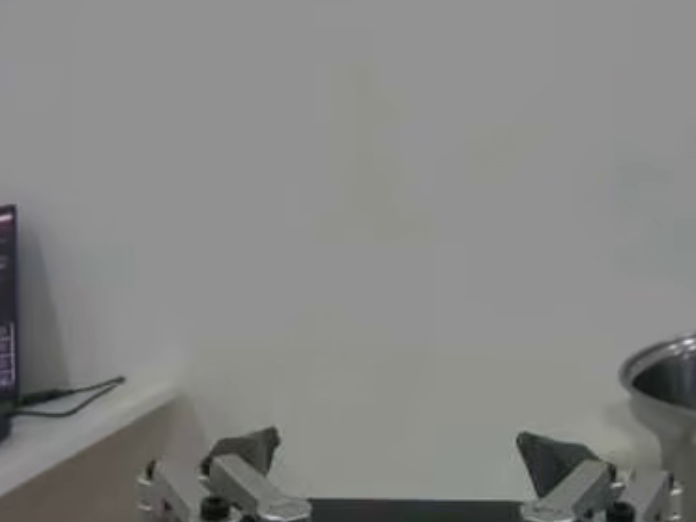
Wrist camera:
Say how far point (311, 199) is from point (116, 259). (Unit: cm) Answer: 27.7 centimeters
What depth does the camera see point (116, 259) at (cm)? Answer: 81.5 centimeters
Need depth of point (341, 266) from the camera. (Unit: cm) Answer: 73.2 centimeters
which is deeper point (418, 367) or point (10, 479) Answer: Point (418, 367)
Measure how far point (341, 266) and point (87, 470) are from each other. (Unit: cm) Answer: 43.1 centimeters
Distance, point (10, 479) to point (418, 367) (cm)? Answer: 41.5 centimeters
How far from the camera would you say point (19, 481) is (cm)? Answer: 50.8 centimeters
